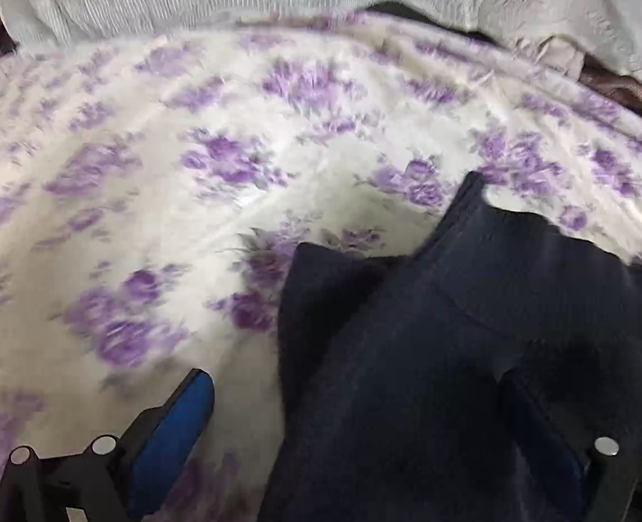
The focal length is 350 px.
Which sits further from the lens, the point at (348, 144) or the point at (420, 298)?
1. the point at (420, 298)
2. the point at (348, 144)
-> 2
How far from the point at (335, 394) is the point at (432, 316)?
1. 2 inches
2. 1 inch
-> 1
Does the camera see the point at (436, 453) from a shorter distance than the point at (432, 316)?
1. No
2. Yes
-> 2
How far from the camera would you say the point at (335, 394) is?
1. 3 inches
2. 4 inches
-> 2
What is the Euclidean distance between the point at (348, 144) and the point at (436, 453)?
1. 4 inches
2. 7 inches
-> 2
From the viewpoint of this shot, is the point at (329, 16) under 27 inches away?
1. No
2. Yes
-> 2
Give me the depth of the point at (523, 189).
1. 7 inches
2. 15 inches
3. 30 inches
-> 1
